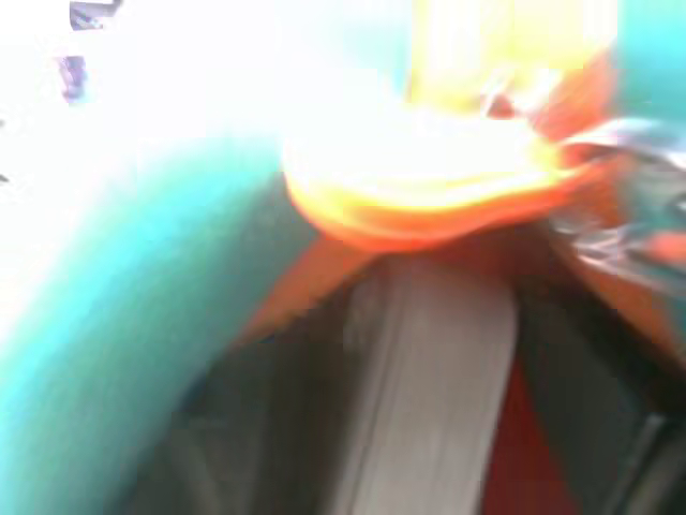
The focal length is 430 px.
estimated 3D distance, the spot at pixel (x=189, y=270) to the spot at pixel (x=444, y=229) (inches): 1.6
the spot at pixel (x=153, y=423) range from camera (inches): 3.0
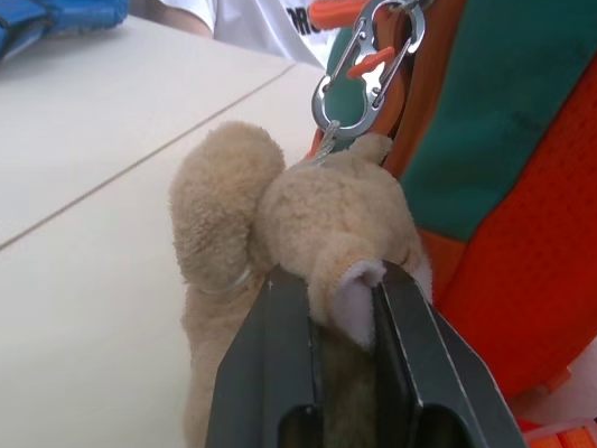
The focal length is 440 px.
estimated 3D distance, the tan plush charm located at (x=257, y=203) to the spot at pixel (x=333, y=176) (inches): 0.7
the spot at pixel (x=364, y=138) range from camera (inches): 4.2
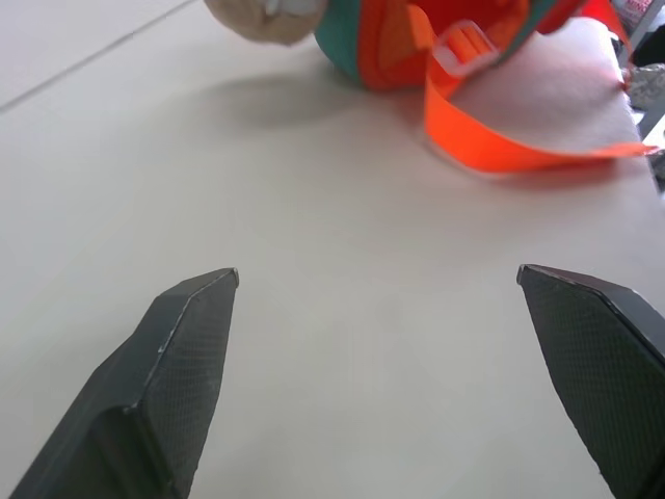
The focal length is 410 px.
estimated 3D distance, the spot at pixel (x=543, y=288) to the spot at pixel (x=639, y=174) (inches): 10.0
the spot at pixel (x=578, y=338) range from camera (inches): 3.0
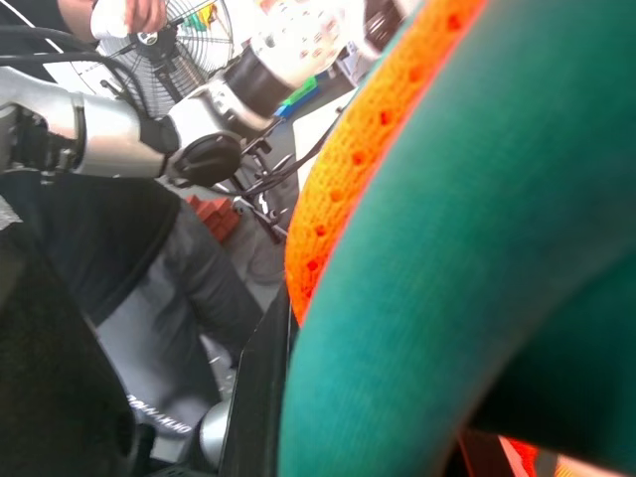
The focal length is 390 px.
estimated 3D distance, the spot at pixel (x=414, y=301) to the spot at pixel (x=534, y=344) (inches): 0.9
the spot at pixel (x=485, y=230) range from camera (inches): 2.1
